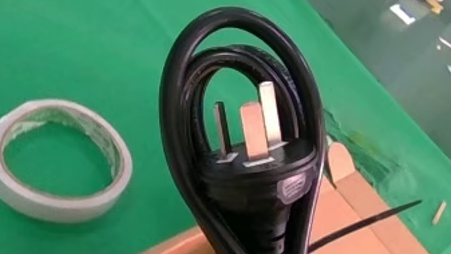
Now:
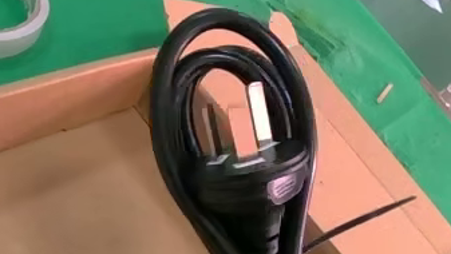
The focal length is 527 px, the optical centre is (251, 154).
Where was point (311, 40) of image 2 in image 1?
[366, 165]
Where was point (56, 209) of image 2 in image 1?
out of view
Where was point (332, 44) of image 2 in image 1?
[386, 168]
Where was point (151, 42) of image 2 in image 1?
hidden
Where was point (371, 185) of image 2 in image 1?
out of view
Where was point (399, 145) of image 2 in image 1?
out of view
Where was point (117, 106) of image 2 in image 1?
out of view
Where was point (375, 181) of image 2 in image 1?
out of view
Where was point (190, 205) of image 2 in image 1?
on the gripper
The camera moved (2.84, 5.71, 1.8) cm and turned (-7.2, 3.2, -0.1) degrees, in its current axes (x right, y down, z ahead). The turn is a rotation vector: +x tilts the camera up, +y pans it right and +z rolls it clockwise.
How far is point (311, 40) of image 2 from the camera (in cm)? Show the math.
Match in image 1: (366, 165)
Lens distortion: small
Without the rotation = (366, 165) rotated by (7.2, -3.2, 0.1) degrees = (336, 99)
Parallax in y = 99 - 40 = 59 px
Pixels from centre = 99 - 154 = -55 px
Depth = (focal length × move down - pixels from centre × move ahead) / parallax = (527 × 5.71 - (-55) × 1.8) / 59 = (3009.17 - (-99)) / 59 = 3108.17 / 59 = 52.7 cm
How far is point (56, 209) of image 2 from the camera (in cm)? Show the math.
Match in image 1: out of view, so can't triangulate
Depth by eye ≈ 27.6 cm
